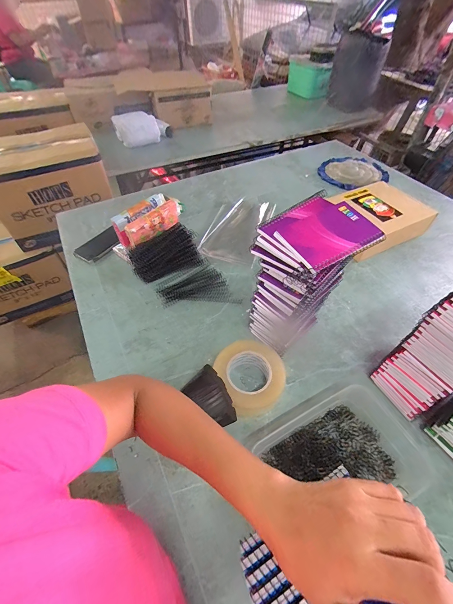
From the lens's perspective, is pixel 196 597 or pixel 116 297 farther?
pixel 116 297

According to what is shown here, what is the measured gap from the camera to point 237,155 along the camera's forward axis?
1.761 metres

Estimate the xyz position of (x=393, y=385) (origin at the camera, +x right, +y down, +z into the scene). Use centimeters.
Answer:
(30.3, 15.1, 48.2)

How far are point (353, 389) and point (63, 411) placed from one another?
0.421 m

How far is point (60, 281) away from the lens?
1578mm

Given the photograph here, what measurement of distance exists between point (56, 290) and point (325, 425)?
1.701 m

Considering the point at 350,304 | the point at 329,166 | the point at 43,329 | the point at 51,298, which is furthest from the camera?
the point at 43,329

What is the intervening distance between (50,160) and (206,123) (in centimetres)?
107.8

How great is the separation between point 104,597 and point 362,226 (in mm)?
453

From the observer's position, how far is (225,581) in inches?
14.01

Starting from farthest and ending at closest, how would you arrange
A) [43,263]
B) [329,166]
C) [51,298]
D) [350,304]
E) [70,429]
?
[51,298]
[43,263]
[329,166]
[350,304]
[70,429]

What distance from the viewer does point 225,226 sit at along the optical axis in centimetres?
84.8

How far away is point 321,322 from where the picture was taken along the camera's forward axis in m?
0.604

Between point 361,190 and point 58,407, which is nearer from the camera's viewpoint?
point 58,407

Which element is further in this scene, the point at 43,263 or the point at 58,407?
the point at 43,263

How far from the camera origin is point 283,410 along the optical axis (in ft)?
1.614

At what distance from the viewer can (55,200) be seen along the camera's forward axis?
4.303 ft

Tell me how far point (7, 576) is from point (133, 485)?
0.325m

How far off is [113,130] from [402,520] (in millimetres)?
2145

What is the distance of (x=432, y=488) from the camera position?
0.414 metres

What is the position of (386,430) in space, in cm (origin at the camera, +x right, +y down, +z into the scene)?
(27.5, 22.0, 45.6)

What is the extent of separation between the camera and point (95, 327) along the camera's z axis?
617 millimetres

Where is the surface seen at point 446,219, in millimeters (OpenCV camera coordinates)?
(739, -276, 894)
